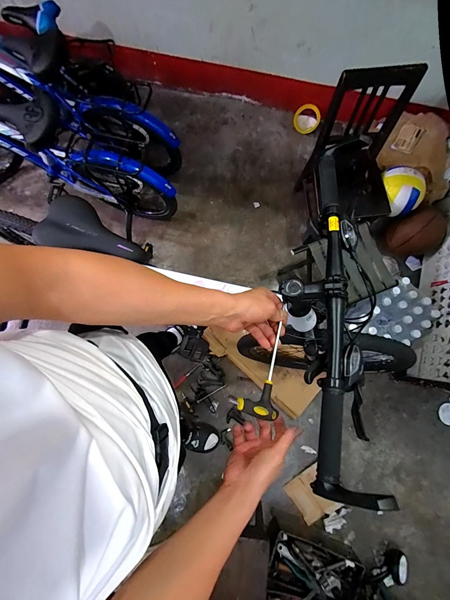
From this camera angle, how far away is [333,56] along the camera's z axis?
48.56 inches

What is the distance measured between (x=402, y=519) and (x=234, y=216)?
5.366 feet

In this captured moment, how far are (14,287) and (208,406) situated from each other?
1.176 metres

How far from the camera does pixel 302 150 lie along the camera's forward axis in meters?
1.542

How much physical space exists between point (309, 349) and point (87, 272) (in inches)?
20.20

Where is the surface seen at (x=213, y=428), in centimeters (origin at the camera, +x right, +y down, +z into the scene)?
(-5.2, 58.8, 126.4)

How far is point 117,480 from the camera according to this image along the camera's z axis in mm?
263

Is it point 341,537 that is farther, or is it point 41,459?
point 341,537

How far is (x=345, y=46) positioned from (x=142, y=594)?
1.770m

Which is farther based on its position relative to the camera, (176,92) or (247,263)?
(176,92)

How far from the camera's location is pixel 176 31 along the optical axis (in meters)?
1.318

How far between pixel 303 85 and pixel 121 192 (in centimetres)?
106.2

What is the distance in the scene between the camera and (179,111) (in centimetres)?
160.7

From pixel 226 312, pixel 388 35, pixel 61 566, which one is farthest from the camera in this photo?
pixel 388 35

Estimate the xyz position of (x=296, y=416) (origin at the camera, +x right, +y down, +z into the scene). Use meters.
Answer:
(0.337, 0.546, 1.296)

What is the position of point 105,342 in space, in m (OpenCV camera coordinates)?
(-0.176, 0.063, 0.410)

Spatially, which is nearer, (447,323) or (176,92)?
(447,323)

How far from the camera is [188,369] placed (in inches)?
52.85

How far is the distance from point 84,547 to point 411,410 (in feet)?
4.955

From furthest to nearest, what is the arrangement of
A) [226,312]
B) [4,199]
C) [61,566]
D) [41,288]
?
[4,199] > [226,312] > [41,288] > [61,566]

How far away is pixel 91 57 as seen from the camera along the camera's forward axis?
126.3 centimetres

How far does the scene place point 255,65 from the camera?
1.381m

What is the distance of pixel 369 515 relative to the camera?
1271 mm
